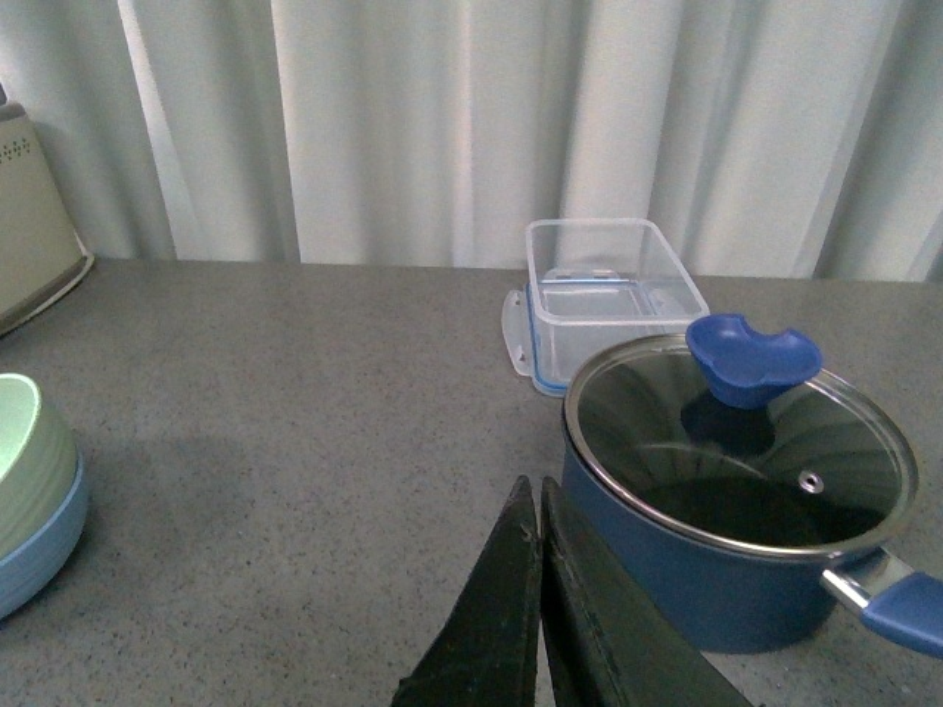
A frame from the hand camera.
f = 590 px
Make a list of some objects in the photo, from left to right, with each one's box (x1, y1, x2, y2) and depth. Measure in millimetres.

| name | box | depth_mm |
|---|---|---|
| white curtain | [0, 0, 943, 280] | 579 |
| blue bowl | [0, 454, 88, 619] | 283 |
| green bowl | [0, 374, 77, 557] | 275 |
| clear plastic container | [502, 218, 709, 396] | 623 |

